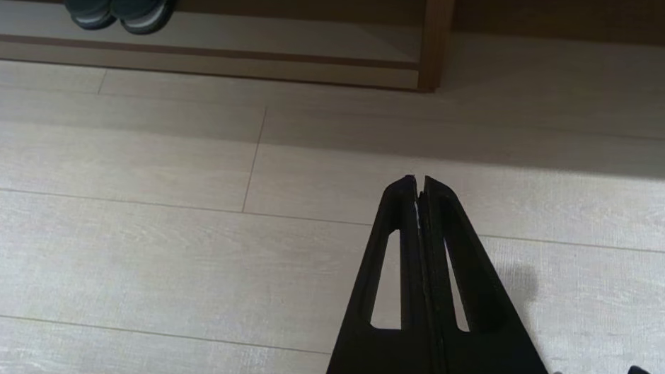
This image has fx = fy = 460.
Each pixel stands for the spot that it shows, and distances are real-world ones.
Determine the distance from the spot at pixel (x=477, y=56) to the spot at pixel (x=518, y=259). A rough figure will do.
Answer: 15 in
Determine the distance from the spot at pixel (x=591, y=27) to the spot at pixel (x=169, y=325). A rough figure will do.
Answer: 34 in
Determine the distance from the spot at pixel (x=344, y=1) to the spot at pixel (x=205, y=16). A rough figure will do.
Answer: 9 in
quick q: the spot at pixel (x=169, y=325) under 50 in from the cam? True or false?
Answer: true
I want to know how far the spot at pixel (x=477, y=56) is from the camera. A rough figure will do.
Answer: 32 in
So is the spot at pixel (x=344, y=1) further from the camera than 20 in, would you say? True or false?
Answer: true
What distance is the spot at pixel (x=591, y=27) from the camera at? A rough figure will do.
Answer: 32 in
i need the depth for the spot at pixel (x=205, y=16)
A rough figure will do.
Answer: 32 in
